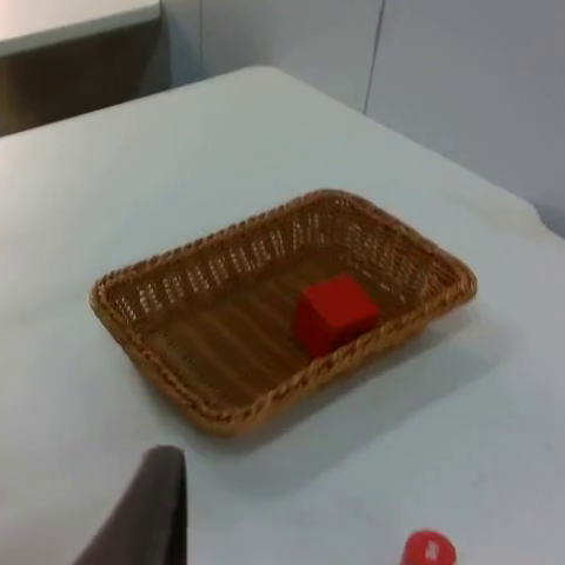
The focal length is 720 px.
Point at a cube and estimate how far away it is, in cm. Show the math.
Pixel: (336, 311)
Endpoints: (293, 333), (366, 294)
Apparent size = √((366 − 293)² + (333 − 294)²) = 83 px
Physical size ≈ 6.8 cm
Distance = focal length × physical size / apparent size = 720 × 6.8 / 83 = 59.0 cm
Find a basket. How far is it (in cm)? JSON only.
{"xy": [200, 314], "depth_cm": 64.8}
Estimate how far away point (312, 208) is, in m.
0.701
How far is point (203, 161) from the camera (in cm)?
87.6
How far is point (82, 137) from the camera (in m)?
0.918
